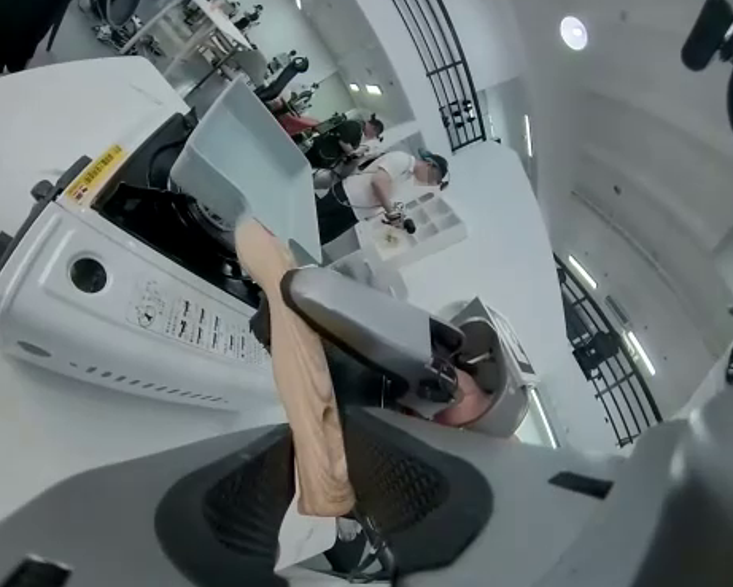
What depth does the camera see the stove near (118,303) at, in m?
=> 0.10
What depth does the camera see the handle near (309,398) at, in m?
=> 0.10
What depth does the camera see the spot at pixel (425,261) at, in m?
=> 3.04
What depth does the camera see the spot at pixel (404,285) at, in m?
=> 2.94
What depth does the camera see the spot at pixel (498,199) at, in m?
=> 3.07
